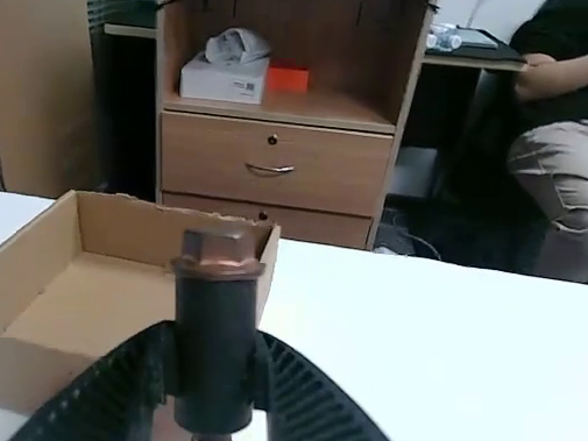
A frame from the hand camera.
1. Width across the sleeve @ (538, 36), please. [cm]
8.2
